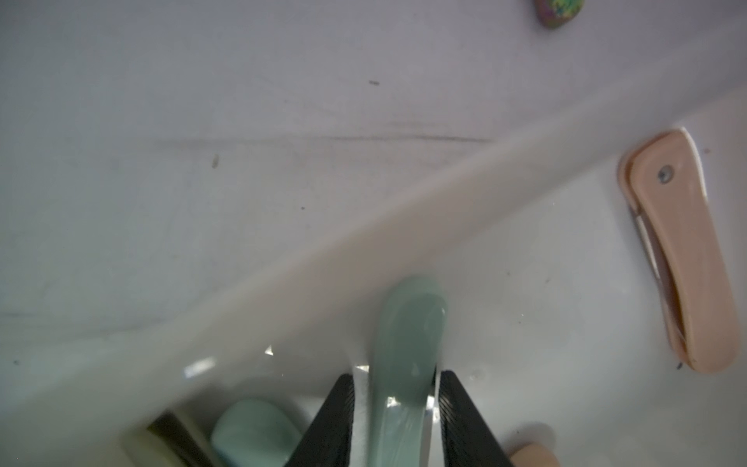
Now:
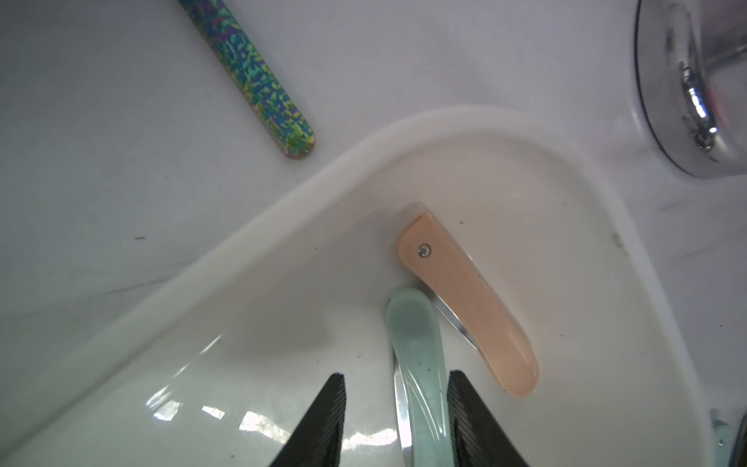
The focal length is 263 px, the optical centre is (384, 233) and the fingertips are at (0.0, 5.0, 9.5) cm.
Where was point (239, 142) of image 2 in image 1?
out of view
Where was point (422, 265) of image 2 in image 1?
[659, 191]
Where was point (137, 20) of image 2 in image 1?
out of view
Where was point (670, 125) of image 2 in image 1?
out of view
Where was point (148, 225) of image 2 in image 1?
[385, 69]
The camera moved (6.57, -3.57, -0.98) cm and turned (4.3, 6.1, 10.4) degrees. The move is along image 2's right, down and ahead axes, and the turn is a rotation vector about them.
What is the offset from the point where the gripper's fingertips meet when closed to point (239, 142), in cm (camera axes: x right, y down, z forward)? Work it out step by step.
Match in image 1: out of view, so can't triangulate
Depth by eye ≈ 9.7 cm
Right of the camera ≈ -5.4 cm
Down from the camera ≈ -3.2 cm
Offset = (right, down, depth) − fingertips = (-5.4, -3.2, 9.7) − (0.0, 5.0, 9.5) = (-5.4, -8.2, 0.2) cm
Would the fingertips close on that exact spot? no
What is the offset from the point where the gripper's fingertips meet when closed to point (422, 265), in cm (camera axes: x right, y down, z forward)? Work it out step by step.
Match in image 1: (659, 191)
Lens distortion: small
Without the rotation = (659, 191) rotated by (-4.3, -6.1, -10.4) degrees = (594, 173)
Disparity in x = 594 − 422 = 172 px
Pixels from centre = 594 − 384 = 210 px
Depth = (focal length × move right − pixels from centre × move ahead) / disparity = (263 × 6.57 − 210 × (-0.98)) / 172 = (1727.91 − (-205.8)) / 172 = 1933.71 / 172 = 11.2 cm
Right of the camera = (x − centre x) × depth / focal length = (422 − 384) × 11.2 / 263 = 1.6 cm
Down from the camera = (y − centre y) × depth / focal length = (265 − 233) × 11.2 / 263 = 1.4 cm
Offset = (right, down, depth) − fingertips = (1.6, 1.4, 11.2) − (0.0, 5.0, 9.5) = (1.6, -3.6, 1.7) cm
Would the fingertips close on that exact spot? no
